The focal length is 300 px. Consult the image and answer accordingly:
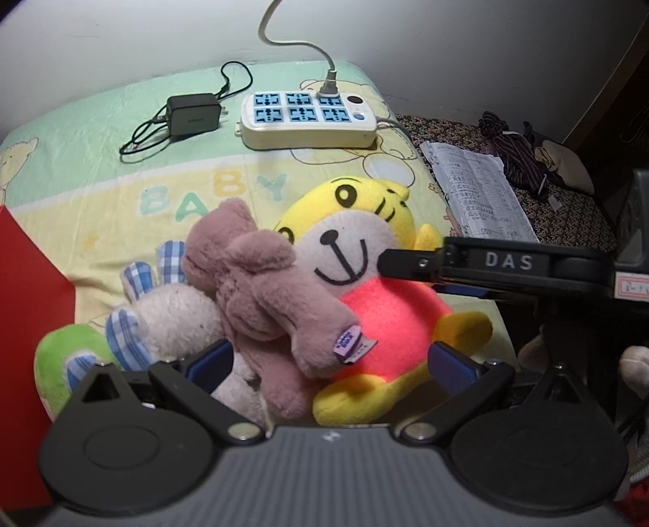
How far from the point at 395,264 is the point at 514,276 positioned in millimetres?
80

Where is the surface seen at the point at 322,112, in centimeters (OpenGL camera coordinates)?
(-1.5, 19.4, -33.8)

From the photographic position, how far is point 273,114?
321 millimetres

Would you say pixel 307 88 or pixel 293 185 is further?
pixel 307 88

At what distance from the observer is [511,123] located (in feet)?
2.44

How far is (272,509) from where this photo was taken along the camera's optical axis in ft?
0.12

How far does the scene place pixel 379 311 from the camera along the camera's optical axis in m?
0.19

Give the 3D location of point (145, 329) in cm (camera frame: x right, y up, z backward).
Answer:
(-10.4, -3.3, -14.1)

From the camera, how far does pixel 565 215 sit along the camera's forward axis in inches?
24.95

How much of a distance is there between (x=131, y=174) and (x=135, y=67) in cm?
28.5

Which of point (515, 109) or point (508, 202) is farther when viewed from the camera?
point (515, 109)

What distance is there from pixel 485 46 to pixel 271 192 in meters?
0.64

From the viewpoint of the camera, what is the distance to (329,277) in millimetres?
195

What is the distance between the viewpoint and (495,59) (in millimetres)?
530

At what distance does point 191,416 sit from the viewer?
6.5 centimetres

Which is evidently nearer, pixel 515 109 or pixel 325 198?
pixel 325 198

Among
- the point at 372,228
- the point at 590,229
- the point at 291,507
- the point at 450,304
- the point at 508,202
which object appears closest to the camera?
the point at 291,507

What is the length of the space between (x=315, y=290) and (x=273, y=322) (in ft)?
0.11

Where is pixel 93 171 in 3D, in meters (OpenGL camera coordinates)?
(-0.304, 0.123, -0.276)

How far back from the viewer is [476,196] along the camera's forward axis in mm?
531

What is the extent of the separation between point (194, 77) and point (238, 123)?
18.7 centimetres

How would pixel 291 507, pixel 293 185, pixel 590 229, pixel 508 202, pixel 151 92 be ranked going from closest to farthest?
pixel 291 507 → pixel 293 185 → pixel 151 92 → pixel 508 202 → pixel 590 229

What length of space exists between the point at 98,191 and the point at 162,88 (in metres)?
0.24
